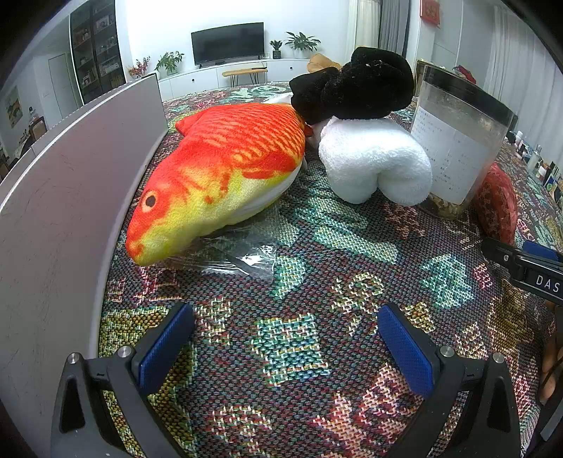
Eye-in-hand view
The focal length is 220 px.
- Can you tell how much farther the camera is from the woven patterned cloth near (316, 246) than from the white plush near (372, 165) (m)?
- Roughly 0.039 metres.
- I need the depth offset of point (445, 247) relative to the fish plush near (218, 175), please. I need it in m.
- Roughly 0.045 metres.
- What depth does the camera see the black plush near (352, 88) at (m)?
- Roughly 0.108 metres.
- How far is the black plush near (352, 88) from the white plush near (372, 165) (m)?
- Roughly 0.054 metres.
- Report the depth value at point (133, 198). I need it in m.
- Roughly 0.197 metres.
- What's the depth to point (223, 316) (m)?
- Roughly 0.126 metres.
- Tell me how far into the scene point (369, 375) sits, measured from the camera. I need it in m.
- Roughly 0.102 metres.
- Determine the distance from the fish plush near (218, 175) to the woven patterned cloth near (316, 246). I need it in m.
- Roughly 0.086 metres.
